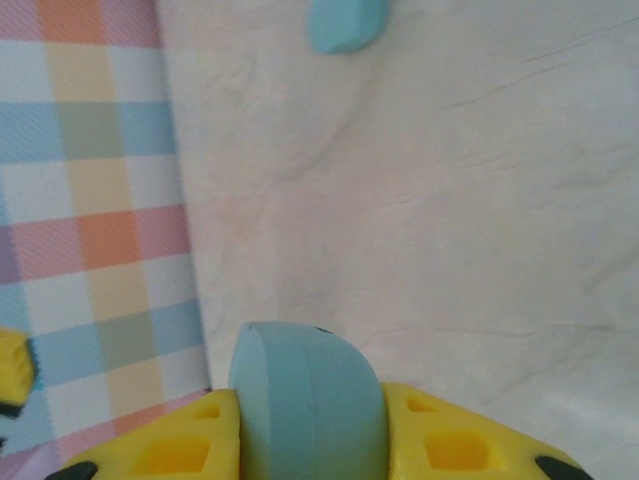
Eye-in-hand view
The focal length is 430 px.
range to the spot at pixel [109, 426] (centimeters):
70.7
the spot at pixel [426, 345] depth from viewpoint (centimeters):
27.2
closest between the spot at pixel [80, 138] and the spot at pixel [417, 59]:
spot at pixel [417, 59]
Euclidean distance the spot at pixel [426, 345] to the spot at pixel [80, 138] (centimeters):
63.1
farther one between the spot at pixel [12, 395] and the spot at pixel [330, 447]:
spot at pixel [12, 395]
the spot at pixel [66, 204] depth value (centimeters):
65.6
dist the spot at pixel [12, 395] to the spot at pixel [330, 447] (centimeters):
22.7
